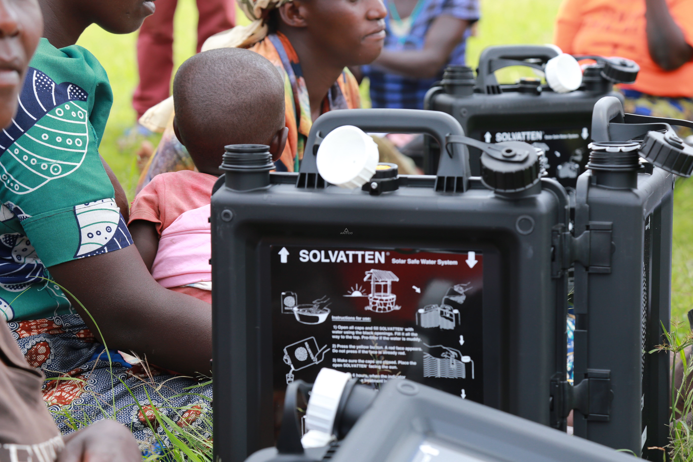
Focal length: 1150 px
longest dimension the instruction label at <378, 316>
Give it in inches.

My estimate is 8.6 inches.

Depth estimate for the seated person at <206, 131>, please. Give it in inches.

About 62.4 inches.

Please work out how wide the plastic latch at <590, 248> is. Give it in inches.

I'd put it at 2.1 inches.

